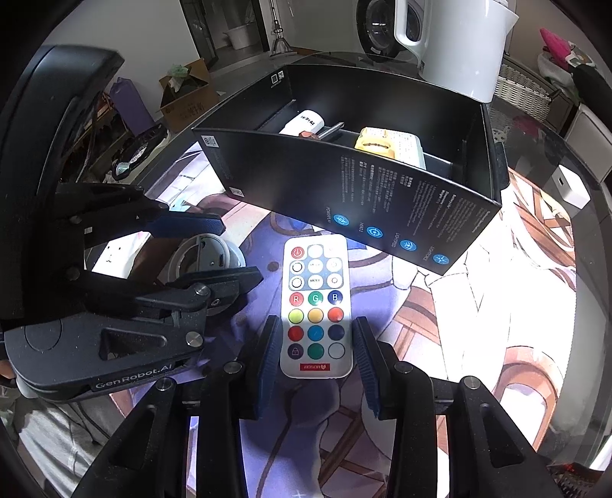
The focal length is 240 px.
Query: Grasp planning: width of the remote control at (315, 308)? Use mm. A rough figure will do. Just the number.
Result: 39
